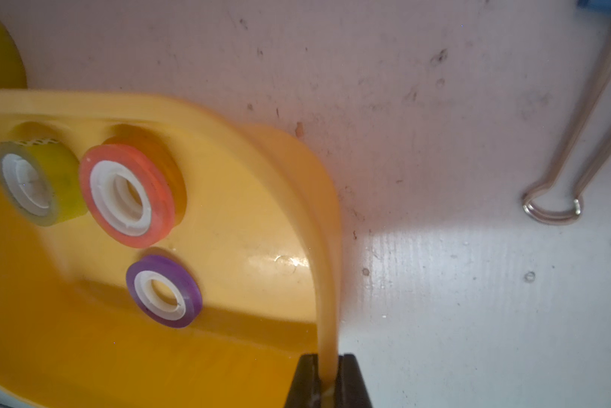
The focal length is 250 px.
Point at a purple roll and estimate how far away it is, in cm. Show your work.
Location: (158, 268)
Edge pixels: (136, 262), (193, 319)
Size in pixels = sqrt((193 - 136)**2 + (319 - 262)**2) = 81 px
Physical size ~ 5.1 cm
Distance = focal length * physical size / size in pixels = 250 * 5.1 / 81 = 15.7 cm
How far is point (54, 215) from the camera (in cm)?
15.3
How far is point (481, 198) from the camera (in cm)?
11.4
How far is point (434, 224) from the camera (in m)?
0.123
